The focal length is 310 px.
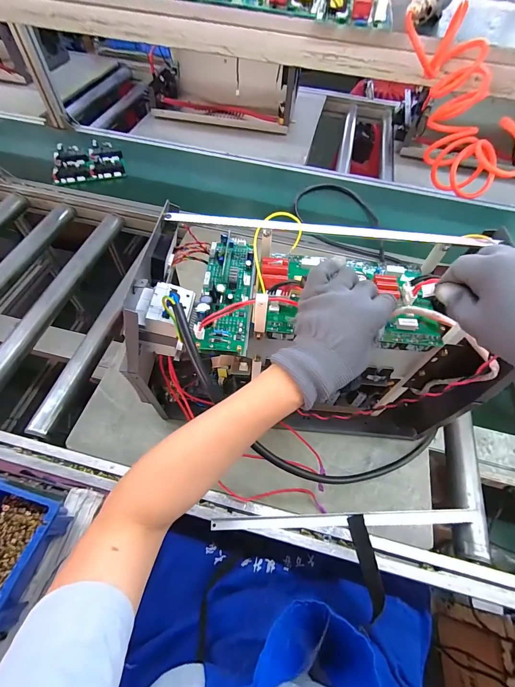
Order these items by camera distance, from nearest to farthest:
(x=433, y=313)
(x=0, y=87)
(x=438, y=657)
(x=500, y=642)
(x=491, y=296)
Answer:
(x=491, y=296) < (x=433, y=313) < (x=500, y=642) < (x=438, y=657) < (x=0, y=87)

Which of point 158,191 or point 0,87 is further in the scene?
point 0,87

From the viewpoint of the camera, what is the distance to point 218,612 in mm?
453

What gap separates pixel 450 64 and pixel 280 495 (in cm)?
74.1

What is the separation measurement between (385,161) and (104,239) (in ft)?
3.215

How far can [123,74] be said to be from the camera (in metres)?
1.409

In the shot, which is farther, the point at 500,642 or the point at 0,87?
the point at 0,87

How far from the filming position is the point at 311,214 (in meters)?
0.888

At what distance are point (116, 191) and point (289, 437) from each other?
87.2cm

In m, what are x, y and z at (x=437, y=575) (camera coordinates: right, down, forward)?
(0.259, 0.334, 0.445)

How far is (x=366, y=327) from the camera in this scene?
289 millimetres

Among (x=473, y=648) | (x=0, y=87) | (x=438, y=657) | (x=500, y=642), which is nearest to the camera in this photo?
(x=500, y=642)

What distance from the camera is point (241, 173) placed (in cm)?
99.8

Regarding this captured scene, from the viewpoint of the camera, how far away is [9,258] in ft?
2.507

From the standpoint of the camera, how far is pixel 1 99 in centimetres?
115.2

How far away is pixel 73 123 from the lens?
3.473ft

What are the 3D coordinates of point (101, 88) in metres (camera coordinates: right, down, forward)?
(-0.681, -1.114, 1.351)

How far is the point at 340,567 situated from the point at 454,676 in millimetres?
736

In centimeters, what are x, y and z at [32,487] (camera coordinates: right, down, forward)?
(-33.1, 21.2, 45.6)

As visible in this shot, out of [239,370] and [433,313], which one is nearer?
[433,313]

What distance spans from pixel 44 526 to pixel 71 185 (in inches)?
35.18

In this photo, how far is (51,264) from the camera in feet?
3.670

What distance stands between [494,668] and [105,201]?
5.199ft
